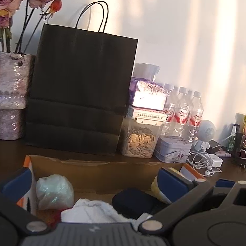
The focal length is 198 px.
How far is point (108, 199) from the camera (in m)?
0.351
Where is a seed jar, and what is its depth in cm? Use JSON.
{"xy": [138, 140], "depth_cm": 55.1}
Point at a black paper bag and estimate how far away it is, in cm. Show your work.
Position in the image: (80, 92)
Endpoints: (69, 150), (88, 30)
Apparent size = sqrt((88 - 69)^2 + (150 - 30)^2) = 121 px
Actual size ≈ 32.8 cm
Depth = focal length * actual size / apparent size = 198 * 32.8 / 121 = 53.7 cm
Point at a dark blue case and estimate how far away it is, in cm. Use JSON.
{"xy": [133, 201], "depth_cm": 31.8}
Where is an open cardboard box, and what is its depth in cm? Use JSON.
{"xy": [104, 168], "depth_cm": 35.8}
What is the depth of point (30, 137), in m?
0.521
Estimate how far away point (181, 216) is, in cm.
6.3
